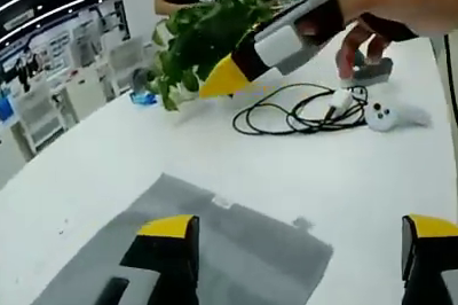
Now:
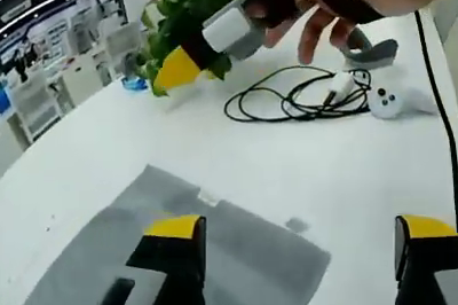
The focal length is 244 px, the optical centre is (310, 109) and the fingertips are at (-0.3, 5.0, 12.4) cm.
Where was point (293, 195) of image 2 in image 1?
[300, 199]
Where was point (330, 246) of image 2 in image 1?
[332, 241]
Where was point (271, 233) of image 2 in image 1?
[280, 231]
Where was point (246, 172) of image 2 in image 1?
[256, 179]
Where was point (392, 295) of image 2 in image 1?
[398, 293]
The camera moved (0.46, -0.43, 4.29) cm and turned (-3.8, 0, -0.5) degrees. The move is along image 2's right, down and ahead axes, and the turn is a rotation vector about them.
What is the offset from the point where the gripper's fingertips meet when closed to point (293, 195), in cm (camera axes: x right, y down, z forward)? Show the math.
In image 1: (300, 199)
Lens distortion: too large to triangulate
Depth by eye ≈ 30.1 cm
Right of the camera ≈ -2.1 cm
Down from the camera ≈ 11.1 cm
From the fingertips = (right, down, depth) − fingertips = (-2.1, 11.1, 30.1) − (-0.3, 5.0, 12.4) = (-1.8, 6.1, 17.7) cm
Between the fingers? no
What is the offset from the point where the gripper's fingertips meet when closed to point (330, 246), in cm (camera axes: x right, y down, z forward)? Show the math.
In image 1: (332, 241)
Lens distortion: large, but it has little effect on this depth
Without the rotation = (332, 241) rotated by (3.8, 0, 0.5) degrees = (330, 221)
Shift in y = 221 − 246 = -25 px
Pixels from centre = 221 − 109 = 112 px
Depth = (focal length × move down − pixels from centre × move ahead) ÷ shift = (244 × (-0.43) − 112 × 4.29) ÷ (-25) = (-104.92 − 480.48) ÷ (-25) = -585.4 ÷ (-25) = 23.4 cm
Right of the camera ≈ 2.2 cm
Down from the camera ≈ 14.9 cm
From the fingertips = (right, down, depth) − fingertips = (2.2, 14.9, 23.4) − (-0.3, 5.0, 12.4) = (2.5, 9.9, 11.0) cm
Between the fingers? no
